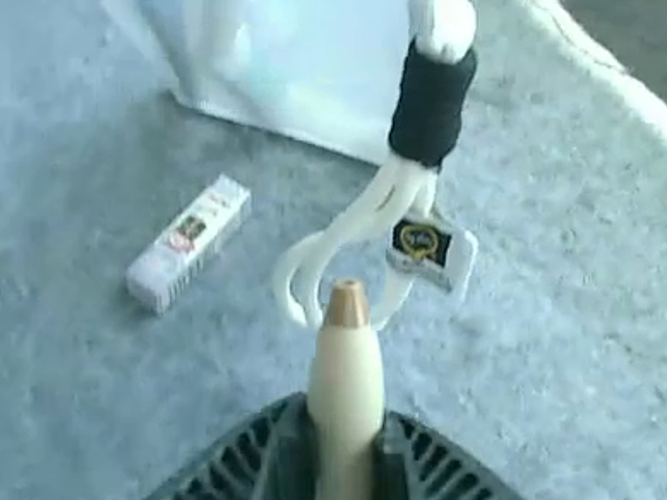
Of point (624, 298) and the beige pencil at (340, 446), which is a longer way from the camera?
Point (624, 298)
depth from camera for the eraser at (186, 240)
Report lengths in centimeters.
29.1 cm
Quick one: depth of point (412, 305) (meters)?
0.302 m
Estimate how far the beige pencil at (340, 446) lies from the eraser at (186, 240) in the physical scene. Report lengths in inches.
7.2 in
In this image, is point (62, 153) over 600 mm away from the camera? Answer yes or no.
No
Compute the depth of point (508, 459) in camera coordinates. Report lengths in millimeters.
271 mm
